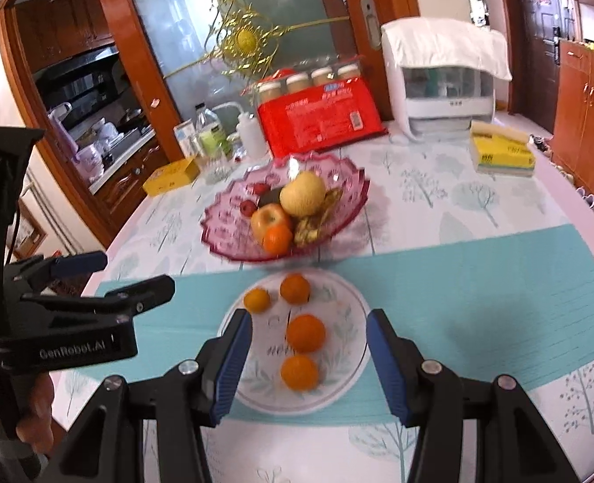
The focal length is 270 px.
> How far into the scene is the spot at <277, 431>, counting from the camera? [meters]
0.235
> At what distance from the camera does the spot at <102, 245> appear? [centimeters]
127.5
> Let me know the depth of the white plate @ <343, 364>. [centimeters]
27.4
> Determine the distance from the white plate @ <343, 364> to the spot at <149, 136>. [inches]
80.6
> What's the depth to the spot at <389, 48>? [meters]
0.437
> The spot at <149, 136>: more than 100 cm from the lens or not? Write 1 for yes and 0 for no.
1
